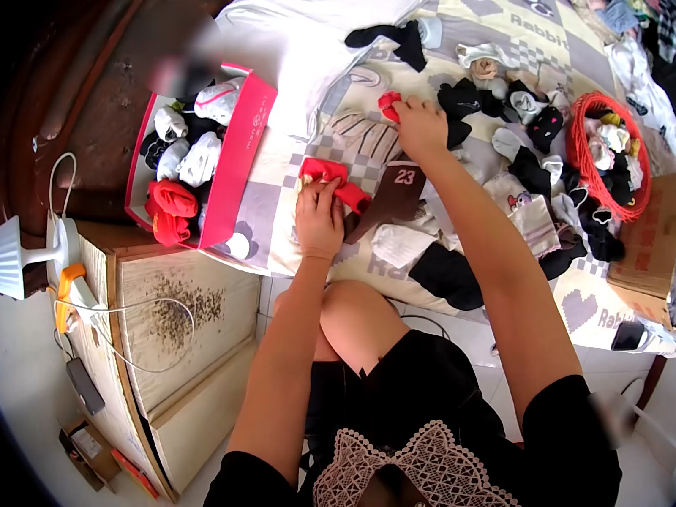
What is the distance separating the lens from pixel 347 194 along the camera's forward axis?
1.348ft

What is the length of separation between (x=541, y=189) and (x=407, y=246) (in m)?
0.27

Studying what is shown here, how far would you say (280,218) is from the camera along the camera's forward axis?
468 millimetres

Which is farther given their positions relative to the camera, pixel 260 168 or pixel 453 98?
pixel 260 168

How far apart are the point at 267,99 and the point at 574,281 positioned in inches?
27.40

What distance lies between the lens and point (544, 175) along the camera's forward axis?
1.071 ft

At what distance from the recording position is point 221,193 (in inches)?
15.16

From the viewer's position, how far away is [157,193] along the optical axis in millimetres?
335

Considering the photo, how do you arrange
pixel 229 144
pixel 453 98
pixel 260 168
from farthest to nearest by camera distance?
pixel 260 168, pixel 453 98, pixel 229 144

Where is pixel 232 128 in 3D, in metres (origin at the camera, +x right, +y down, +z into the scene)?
(-0.162, -0.183, 0.333)

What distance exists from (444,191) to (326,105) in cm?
27.6

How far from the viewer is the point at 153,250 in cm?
41.8

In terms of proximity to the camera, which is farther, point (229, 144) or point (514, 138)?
point (514, 138)

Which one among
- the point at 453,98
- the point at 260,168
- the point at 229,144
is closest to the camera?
the point at 229,144

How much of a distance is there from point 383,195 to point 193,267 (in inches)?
16.66

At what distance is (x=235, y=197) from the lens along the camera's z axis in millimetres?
443

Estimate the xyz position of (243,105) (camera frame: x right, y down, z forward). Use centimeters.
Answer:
(-14.7, -22.0, 32.7)

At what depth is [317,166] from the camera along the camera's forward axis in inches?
16.39

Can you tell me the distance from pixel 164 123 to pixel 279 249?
0.31 m

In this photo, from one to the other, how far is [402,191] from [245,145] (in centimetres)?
26.9

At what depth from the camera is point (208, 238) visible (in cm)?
40.1

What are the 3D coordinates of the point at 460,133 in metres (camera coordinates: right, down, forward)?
(0.206, -0.208, 0.379)
